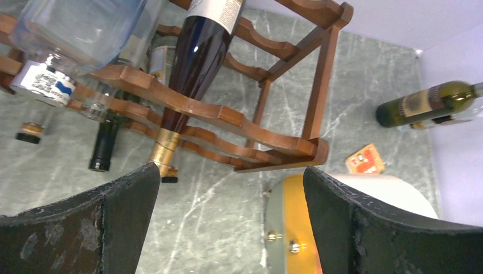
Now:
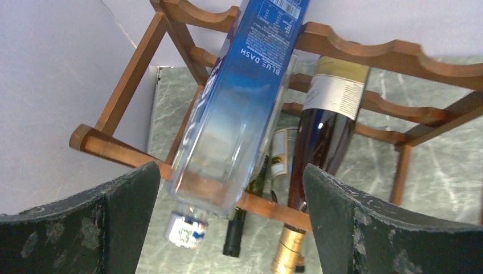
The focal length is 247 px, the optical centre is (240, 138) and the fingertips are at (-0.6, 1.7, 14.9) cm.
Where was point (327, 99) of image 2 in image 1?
[209, 7]
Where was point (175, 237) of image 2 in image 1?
[31, 83]
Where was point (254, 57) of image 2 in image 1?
out of view
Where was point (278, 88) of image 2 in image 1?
out of view
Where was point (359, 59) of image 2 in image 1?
out of view
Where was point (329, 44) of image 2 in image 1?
out of view
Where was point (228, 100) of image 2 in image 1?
out of view
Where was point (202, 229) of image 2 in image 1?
[69, 82]
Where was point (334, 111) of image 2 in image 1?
[214, 20]
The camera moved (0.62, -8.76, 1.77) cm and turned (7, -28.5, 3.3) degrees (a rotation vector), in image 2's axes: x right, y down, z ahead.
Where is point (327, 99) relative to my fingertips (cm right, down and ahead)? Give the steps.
Same point in image 1: (209, 7)
Lens distortion: small
With the camera's turn undone = (209, 7) rotated by (-7, 28.5, -3.3) degrees = (328, 36)
Shift in y = 36 − 99 = -63 px
Pixels from centre = 36 − 138 = -102 px
Depth = (focal length × move down − pixels from centre × move ahead) / shift = (247 × (-8.76) − (-102) × 1.77) / (-63) = (-2163.72 − (-180.54)) / (-63) = -1983.18 / (-63) = 31.5 cm
Right of the camera = (x − centre x) × depth / focal length = (327 − 240) × 31.5 / 247 = 11.1 cm
Down from the camera = (y − centre y) × depth / focal length = (99 − 138) × 31.5 / 247 = -5.0 cm
Offset = (right, down, depth) − fingertips = (11.1, -5.0, 31.5) − (-0.6, 1.7, 14.9) = (11.7, -6.7, 16.6) cm
Is that point where the fingertips would close? no
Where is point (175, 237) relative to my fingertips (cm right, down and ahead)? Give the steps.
Same point in image 1: (31, 83)
Lens distortion: small
With the camera's turn undone = (31, 83) rotated by (-7, 28.5, -3.3) degrees = (189, 129)
Shift in y = 129 − 237 = -108 px
Pixels from centre = 129 − 138 = -9 px
Depth = (focal length × move down − pixels from centre × move ahead) / shift = (247 × (-8.76) − (-9) × 1.77) / (-108) = (-2163.72 − (-15.93)) / (-108) = -2147.79 / (-108) = 19.9 cm
Right of the camera = (x − centre x) × depth / focal length = (175 − 240) × 19.9 / 247 = -5.2 cm
Down from the camera = (y − centre y) × depth / focal length = (237 − 138) × 19.9 / 247 = 8.0 cm
Offset = (right, down, depth) − fingertips = (-5.2, 8.0, 19.9) − (-0.6, 1.7, 14.9) = (-4.6, 6.3, 5.0) cm
Is that point where the fingertips would close? no
